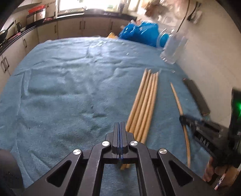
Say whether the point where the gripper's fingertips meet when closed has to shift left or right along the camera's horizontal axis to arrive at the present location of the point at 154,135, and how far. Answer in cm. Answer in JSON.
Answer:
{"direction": "right", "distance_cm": 6.2}

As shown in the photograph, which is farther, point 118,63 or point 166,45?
point 166,45

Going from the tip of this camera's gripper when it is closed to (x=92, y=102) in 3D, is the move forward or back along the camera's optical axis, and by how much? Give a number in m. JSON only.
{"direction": "forward", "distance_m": 0.025}

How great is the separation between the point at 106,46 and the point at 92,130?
29.7cm

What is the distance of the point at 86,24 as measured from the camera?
84.0 centimetres

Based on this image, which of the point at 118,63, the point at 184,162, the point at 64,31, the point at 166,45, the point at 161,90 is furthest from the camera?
the point at 64,31

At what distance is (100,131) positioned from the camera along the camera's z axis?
0.13m

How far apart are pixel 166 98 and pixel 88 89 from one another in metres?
0.18

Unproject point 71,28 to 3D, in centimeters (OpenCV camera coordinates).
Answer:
(-63.7, -96.1, 82.7)

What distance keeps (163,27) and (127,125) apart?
0.82 meters

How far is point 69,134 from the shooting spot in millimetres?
116

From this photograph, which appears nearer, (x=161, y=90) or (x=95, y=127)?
(x=95, y=127)

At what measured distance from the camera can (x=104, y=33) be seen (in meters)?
1.02

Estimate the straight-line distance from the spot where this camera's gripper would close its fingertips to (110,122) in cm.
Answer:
2.0

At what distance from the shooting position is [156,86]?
0.21 metres

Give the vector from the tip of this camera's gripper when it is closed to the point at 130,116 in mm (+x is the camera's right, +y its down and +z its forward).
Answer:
(19, -8, 24)

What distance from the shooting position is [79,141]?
11.5 centimetres

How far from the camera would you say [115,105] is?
0.16 metres

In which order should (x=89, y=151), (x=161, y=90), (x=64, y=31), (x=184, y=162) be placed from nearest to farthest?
1. (x=89, y=151)
2. (x=184, y=162)
3. (x=161, y=90)
4. (x=64, y=31)

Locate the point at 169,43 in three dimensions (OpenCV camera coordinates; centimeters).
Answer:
(21.3, -24.5, 29.8)

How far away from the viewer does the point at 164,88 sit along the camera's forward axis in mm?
227

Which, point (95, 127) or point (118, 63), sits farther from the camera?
point (118, 63)

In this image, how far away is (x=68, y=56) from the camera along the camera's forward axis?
0.713 ft

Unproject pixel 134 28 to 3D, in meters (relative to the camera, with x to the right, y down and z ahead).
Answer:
(0.107, -0.513, 0.499)

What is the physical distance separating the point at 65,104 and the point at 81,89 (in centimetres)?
4.2

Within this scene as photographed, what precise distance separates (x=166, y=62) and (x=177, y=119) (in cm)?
27.4

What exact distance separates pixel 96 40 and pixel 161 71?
0.28 meters
